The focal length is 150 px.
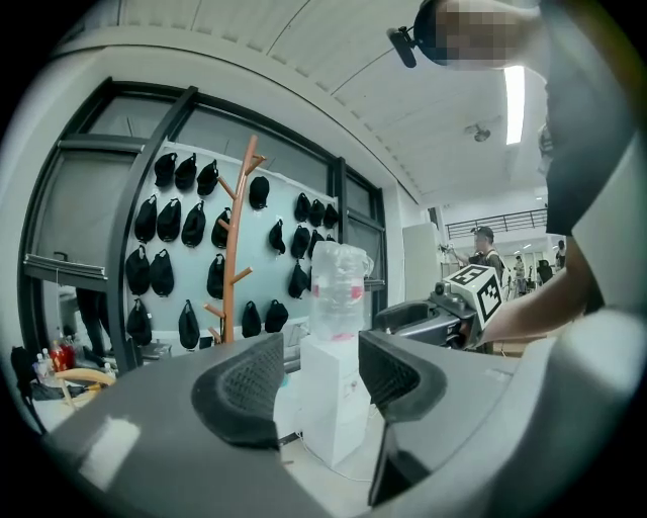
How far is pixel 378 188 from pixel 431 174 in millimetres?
1060

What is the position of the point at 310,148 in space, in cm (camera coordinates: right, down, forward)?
(-14.7, -122.0, 147.0)

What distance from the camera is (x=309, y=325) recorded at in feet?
2.587

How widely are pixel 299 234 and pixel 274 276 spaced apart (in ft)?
1.288

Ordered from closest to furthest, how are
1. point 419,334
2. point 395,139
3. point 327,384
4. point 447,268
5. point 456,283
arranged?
1. point 419,334
2. point 456,283
3. point 327,384
4. point 395,139
5. point 447,268

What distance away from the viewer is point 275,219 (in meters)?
1.156

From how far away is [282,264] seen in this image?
116.7 centimetres

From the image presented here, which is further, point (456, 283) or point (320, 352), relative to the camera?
point (320, 352)

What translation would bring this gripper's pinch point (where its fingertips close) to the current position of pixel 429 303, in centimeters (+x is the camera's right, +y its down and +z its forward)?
(17.7, 2.5, 12.4)

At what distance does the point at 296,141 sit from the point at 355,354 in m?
1.872

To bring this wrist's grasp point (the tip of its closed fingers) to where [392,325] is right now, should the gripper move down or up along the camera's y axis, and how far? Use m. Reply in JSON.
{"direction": "down", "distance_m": 0.060}

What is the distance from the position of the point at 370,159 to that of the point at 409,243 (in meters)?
1.213

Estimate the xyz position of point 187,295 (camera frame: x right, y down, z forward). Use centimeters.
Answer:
(-82.0, 22.5, 72.4)

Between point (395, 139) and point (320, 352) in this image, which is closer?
point (320, 352)

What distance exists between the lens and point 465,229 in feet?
16.436

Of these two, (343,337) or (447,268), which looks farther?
(447,268)

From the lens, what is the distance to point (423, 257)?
5.669ft

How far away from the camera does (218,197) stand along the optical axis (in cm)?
88.2

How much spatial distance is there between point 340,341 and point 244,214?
101.3cm

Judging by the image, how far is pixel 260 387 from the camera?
0.225 feet

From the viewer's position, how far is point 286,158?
4.378 feet

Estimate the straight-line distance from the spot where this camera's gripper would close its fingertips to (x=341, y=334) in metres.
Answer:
0.634

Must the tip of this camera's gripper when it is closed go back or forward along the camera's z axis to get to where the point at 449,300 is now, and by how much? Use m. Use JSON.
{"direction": "forward", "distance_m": 0.088}

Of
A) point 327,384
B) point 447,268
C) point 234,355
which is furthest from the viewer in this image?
point 447,268

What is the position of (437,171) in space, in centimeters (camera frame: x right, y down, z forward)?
(194.9, -150.4, 206.9)

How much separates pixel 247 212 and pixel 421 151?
7.913 feet

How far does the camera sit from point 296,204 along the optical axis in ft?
4.258
